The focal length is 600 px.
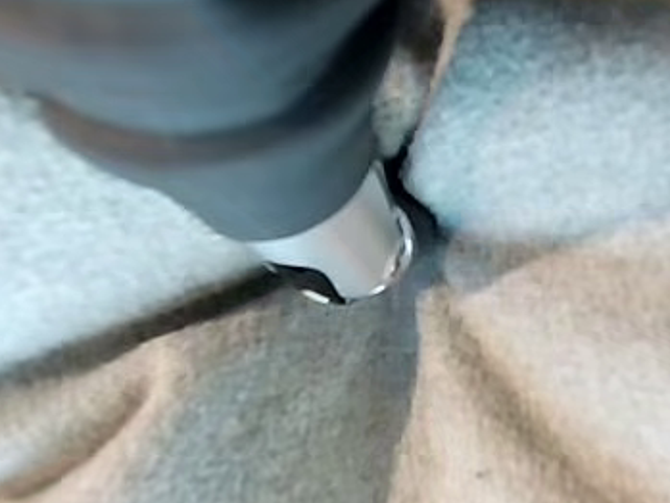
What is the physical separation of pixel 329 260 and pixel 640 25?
0.063 meters

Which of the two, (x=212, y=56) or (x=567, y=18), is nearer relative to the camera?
(x=212, y=56)

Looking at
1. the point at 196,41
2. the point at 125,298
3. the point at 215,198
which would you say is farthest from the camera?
the point at 125,298

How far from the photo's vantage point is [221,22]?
0.055m

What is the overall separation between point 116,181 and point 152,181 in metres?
0.020

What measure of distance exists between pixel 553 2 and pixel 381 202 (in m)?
0.043

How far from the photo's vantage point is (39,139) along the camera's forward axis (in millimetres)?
95

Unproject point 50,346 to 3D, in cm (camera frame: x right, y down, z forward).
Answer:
(-4.5, 1.5, 10.4)

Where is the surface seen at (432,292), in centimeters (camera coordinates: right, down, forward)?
(1.7, 0.7, 10.3)

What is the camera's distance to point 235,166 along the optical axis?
0.071 m

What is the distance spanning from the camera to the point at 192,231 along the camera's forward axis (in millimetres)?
99

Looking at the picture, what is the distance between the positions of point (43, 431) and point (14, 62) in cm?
6.0

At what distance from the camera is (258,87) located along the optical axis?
6.2cm

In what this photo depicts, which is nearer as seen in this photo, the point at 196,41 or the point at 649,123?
the point at 196,41

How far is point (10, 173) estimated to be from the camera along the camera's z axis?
9.6 centimetres

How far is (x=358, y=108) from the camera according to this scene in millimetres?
74

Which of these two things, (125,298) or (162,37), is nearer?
(162,37)

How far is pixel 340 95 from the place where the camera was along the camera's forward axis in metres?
0.070

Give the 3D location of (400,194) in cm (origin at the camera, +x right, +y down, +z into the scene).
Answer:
(1.1, -1.0, 10.2)

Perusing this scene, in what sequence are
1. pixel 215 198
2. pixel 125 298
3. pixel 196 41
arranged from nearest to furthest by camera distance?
1. pixel 196 41
2. pixel 215 198
3. pixel 125 298

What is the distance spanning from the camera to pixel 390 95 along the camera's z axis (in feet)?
0.301
